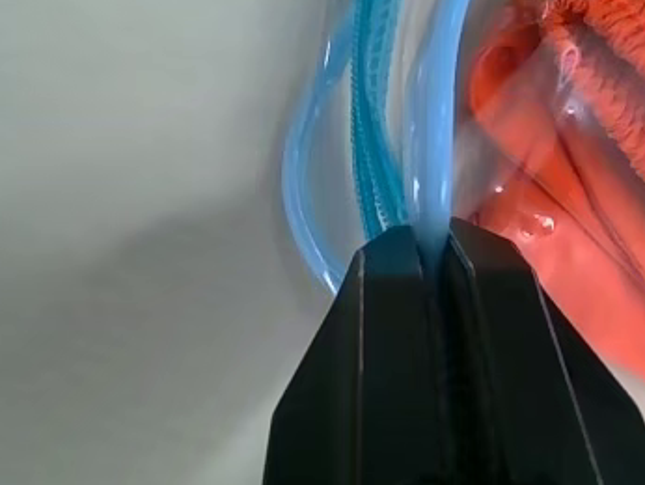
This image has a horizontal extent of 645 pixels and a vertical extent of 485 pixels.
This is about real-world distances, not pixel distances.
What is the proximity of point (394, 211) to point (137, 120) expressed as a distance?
60mm

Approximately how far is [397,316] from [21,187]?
81 millimetres

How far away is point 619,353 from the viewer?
147 millimetres

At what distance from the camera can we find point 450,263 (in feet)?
0.27

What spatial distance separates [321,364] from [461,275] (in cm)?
1.9

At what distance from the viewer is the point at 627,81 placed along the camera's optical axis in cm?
12.6

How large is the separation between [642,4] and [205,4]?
0.266 ft

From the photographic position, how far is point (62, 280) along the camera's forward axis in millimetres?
126

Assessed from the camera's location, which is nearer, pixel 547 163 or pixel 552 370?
pixel 552 370

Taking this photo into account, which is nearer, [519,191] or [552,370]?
[552,370]

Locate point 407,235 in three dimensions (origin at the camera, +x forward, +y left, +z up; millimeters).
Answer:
(84, -10, 1)

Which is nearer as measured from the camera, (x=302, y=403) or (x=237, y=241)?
(x=302, y=403)

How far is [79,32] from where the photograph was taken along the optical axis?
0.13 meters

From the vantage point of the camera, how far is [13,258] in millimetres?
124

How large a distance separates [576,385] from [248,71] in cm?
9.7

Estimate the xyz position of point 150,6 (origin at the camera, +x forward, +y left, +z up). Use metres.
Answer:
(0.136, 0.032, 0.044)

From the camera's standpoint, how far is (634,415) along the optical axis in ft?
0.21

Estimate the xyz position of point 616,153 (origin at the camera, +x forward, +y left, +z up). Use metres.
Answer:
(0.131, -0.054, 0.016)

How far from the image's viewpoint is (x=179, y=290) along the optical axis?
0.13 m

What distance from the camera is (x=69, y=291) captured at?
126 mm
